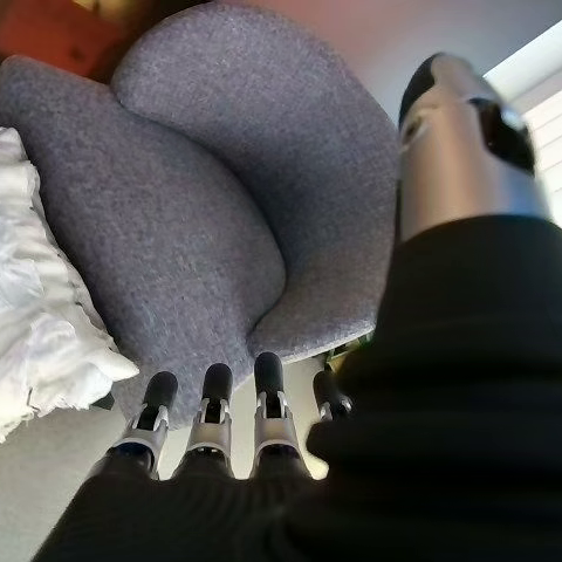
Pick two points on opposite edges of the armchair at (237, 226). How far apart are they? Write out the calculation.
Actual span: about 60.9 cm
Opposite edges: (146, 35), (301, 358)
Span in the image = sqrt((301 - 146)^2 + (358 - 35)^2) = 358 px
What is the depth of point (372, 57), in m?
0.902
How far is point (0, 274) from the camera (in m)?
0.408
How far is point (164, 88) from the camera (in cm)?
67.0
